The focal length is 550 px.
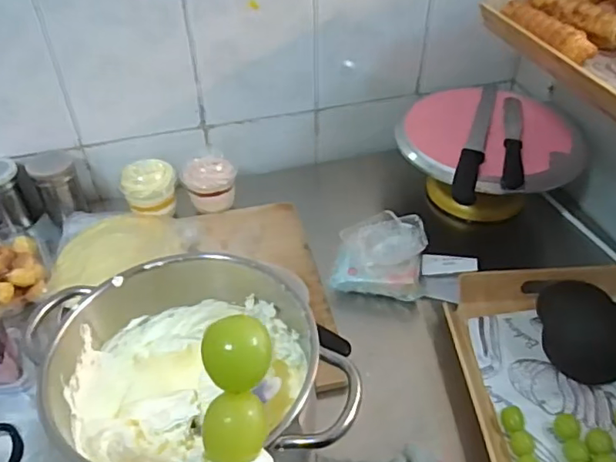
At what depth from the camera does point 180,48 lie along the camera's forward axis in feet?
2.810

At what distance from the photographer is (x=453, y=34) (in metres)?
0.973

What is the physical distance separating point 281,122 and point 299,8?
0.648 ft

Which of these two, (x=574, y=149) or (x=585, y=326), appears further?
(x=574, y=149)

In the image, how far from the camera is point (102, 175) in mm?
955

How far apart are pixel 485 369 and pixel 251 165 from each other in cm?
54.4

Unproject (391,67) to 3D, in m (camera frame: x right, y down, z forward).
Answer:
(0.149, -0.291, 0.984)

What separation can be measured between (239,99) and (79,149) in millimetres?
276

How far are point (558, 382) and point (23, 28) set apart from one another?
855mm

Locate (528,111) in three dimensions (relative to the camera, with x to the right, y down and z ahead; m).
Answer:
(0.365, -0.198, 0.913)

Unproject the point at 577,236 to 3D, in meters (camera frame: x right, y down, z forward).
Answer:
(0.459, 0.010, 0.935)

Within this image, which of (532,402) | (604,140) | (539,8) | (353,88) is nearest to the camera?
(532,402)

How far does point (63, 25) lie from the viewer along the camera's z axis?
79.6 cm

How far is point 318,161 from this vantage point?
104.7 centimetres

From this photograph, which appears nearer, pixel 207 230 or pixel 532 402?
pixel 532 402

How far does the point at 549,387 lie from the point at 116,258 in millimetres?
615

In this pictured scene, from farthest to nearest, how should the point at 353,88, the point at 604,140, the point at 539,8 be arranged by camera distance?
1. the point at 353,88
2. the point at 604,140
3. the point at 539,8

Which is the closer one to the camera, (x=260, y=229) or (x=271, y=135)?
(x=260, y=229)

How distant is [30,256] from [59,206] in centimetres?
11.7

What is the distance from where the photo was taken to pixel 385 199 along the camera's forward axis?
106.9 cm

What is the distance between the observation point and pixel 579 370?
0.679 m

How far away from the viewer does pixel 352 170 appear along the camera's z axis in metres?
1.073

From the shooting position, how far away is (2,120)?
855mm
